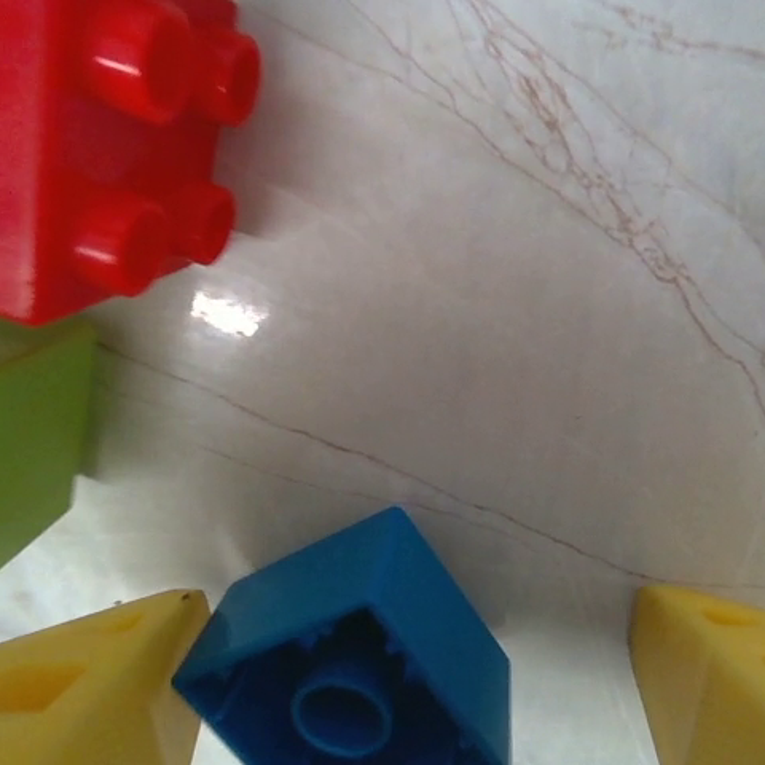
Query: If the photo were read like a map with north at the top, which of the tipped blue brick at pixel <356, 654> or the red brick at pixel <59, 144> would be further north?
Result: the red brick
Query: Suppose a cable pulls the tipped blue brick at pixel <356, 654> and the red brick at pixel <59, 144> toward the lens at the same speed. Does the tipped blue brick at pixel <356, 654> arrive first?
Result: no
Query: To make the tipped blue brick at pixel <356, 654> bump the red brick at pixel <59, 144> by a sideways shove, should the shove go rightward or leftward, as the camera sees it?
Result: leftward
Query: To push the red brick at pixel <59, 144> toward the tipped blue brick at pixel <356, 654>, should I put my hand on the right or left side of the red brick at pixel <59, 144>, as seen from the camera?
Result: left
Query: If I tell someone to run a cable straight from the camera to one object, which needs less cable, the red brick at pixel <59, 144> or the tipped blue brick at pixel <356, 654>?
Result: the red brick
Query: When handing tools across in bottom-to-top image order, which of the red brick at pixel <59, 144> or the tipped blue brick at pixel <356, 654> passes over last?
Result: the red brick
